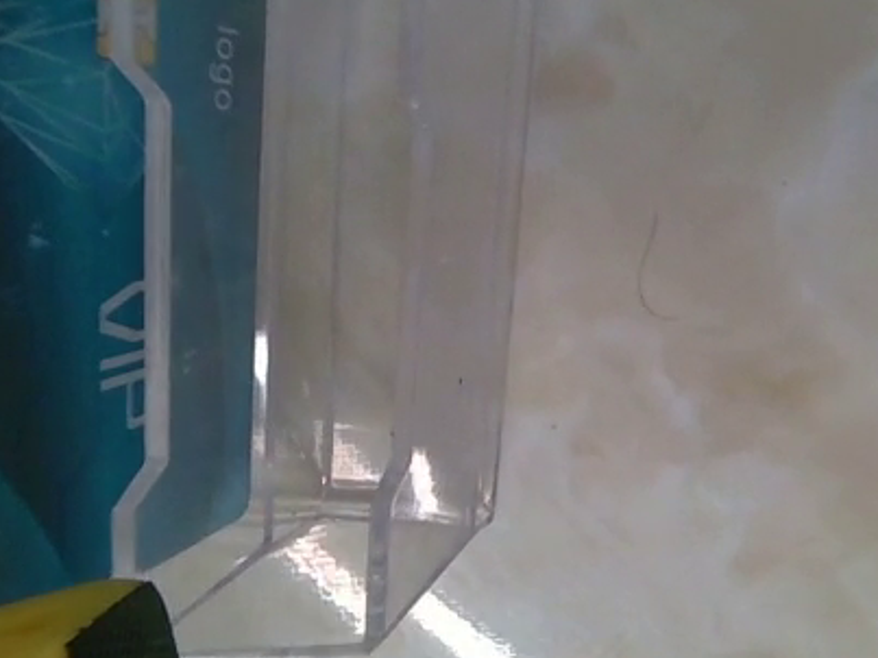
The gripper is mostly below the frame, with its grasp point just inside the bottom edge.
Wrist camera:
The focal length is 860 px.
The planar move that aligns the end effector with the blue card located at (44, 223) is fifty-six millimetres left and thirty-nine millimetres up.
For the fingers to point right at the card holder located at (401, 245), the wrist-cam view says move up.
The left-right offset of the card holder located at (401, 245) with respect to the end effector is twenty-five millimetres left.
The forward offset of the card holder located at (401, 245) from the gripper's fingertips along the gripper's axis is seventy-six millimetres.
